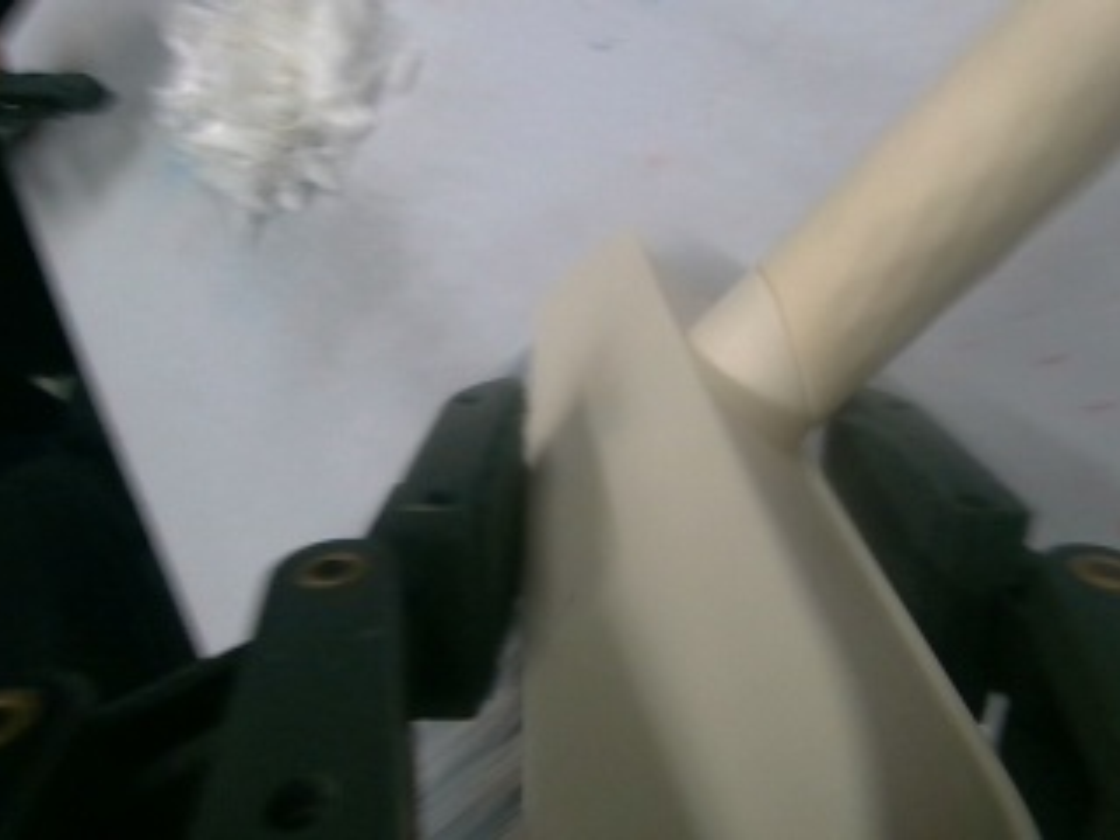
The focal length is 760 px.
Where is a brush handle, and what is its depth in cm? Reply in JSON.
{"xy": [1062, 82], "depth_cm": 7.5}
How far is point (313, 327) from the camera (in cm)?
23.5
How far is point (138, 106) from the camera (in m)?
0.35
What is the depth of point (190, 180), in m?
0.30
